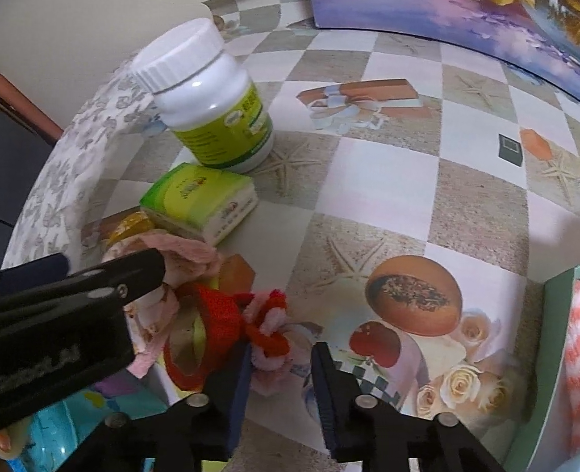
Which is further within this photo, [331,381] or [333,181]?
[333,181]

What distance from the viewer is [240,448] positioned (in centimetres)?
11.5

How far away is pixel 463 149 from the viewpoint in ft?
0.491

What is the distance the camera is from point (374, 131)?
0.172m

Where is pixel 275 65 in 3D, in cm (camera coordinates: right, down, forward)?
(-1.2, -17.2, 23.6)

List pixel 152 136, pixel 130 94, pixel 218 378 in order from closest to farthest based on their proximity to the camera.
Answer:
pixel 218 378 → pixel 152 136 → pixel 130 94

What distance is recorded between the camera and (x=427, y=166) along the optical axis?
152 millimetres

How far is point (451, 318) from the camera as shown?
0.116m

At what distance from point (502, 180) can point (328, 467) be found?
195 millimetres

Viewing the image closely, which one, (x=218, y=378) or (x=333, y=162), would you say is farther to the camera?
(x=333, y=162)

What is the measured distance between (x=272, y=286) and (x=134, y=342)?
0.260 feet

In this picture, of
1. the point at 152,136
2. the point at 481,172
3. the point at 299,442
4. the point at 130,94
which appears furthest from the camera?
the point at 130,94

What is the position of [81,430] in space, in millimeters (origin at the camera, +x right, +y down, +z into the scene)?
(-88, 77, 68)

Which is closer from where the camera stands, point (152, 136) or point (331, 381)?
point (331, 381)

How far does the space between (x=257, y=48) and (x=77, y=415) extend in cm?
35.4

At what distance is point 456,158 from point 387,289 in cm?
9.9

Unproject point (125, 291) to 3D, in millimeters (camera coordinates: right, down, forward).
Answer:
(-58, 18, 82)

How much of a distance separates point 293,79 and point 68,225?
0.284 m

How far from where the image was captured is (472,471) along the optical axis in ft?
0.128

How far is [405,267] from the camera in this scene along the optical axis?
0.436ft

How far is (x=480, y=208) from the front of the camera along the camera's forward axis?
0.436ft

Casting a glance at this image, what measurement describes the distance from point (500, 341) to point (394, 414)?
0.290 feet

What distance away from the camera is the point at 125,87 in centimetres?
34.9
